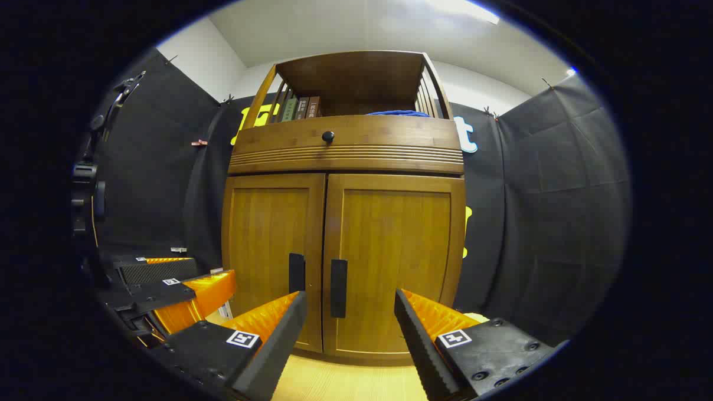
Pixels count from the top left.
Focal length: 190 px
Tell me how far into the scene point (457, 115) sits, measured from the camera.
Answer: 98.0 centimeters
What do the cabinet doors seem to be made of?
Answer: They seem to be made of wood.
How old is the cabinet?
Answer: The photo doesn't show how old the cabinet is, so I can't tell.
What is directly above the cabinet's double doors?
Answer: A drawer front with a round knob
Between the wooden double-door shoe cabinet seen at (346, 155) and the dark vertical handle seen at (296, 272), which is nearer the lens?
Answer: the dark vertical handle
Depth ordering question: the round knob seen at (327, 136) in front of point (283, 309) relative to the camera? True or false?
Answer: false
